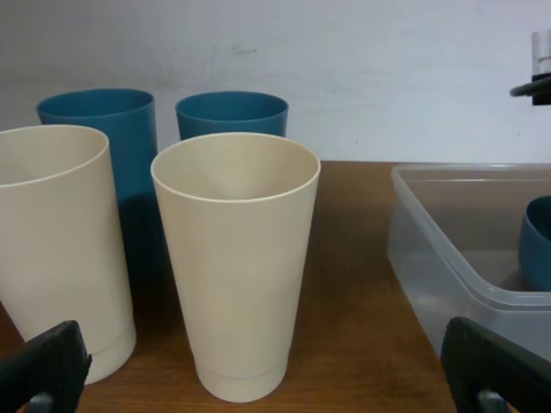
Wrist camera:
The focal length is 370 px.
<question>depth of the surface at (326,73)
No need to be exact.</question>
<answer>0.57 meters</answer>
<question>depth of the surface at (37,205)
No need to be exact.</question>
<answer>0.18 meters</answer>
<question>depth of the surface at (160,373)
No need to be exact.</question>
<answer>0.28 meters</answer>
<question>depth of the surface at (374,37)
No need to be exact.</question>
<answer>0.54 meters</answer>
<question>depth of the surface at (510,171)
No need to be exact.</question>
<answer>0.38 meters</answer>
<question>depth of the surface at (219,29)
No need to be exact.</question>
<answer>0.54 meters</answer>
